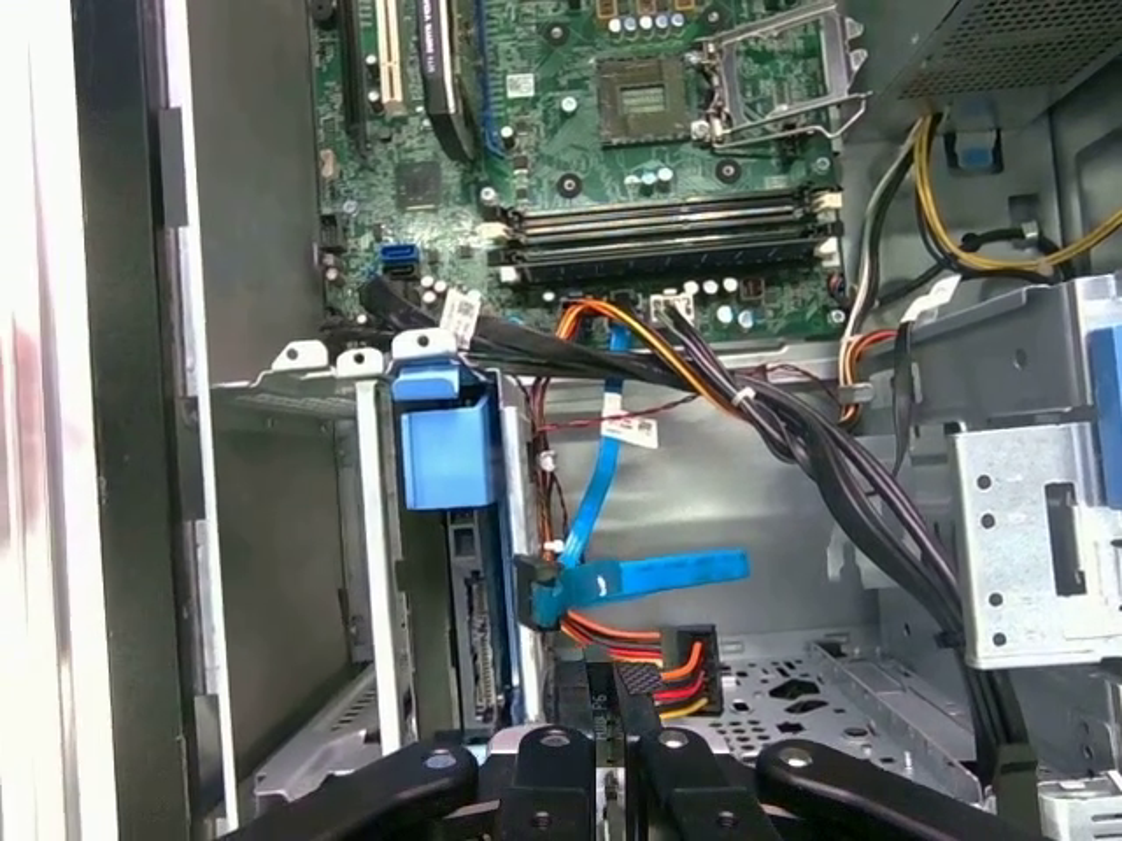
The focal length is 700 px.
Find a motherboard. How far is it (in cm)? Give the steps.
Pixel: (544, 156)
Edge pixels: (319, 170), (837, 170)
Size in the image = 837 - 319 = 518 px
True size ≈ 24.3 cm
Distance = focal length * true size / size in the image = 700 * 24.3 / 518 = 32.8 cm
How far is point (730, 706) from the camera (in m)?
0.27
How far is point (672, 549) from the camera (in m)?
0.34
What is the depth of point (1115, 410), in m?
0.17
